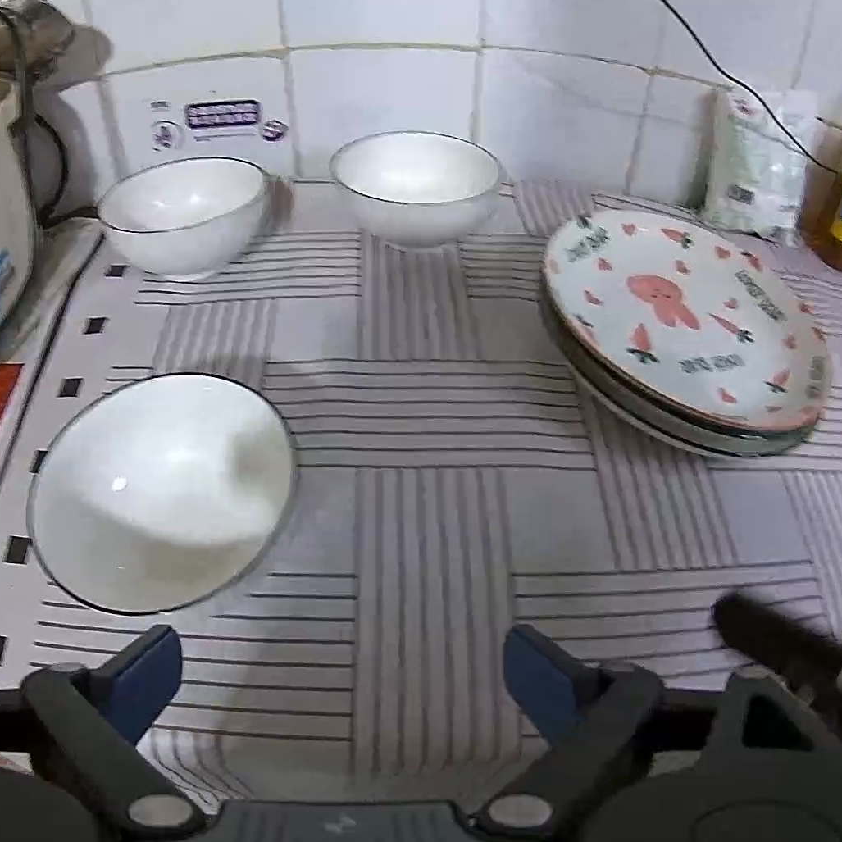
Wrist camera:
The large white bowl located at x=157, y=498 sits 29.6 cm from the camera.
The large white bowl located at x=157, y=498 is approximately 11.8 cm in width.
